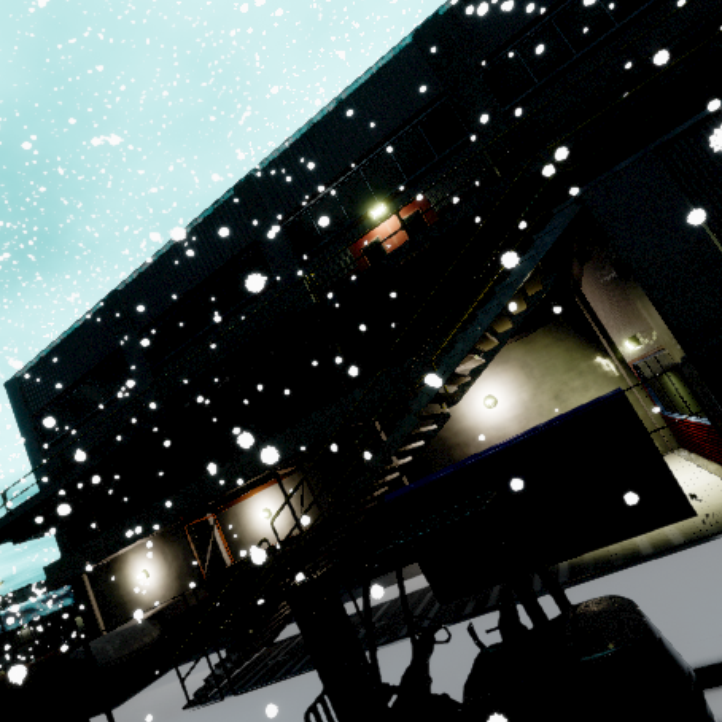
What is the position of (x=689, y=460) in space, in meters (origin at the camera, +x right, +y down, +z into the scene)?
(7.44, 2.33, 12.35)

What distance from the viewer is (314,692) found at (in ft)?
24.3

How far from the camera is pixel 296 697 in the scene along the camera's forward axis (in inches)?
297

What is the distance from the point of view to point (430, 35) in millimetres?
17370

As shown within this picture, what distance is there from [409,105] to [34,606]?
73969mm

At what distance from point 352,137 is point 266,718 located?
679 inches

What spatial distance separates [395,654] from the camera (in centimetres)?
756

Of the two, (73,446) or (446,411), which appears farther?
(73,446)

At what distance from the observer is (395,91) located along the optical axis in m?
17.9

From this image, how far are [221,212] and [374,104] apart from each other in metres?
6.92

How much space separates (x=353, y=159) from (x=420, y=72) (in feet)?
11.0

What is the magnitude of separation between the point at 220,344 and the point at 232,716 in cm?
1407

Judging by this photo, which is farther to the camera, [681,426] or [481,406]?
[481,406]

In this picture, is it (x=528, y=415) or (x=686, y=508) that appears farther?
(x=528, y=415)

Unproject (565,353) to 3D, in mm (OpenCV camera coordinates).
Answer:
(5838, -149, 15503)

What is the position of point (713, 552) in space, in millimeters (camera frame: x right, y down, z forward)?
(4146, 2303, 6360)

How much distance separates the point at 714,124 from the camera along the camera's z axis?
759cm

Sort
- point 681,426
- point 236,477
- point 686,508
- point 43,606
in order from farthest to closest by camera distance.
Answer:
1. point 43,606
2. point 236,477
3. point 681,426
4. point 686,508

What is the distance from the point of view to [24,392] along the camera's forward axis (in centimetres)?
2397

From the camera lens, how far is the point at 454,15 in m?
17.4

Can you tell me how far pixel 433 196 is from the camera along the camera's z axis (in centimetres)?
1721

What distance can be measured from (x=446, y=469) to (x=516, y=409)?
814cm

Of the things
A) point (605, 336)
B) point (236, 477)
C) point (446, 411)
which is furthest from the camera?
point (236, 477)
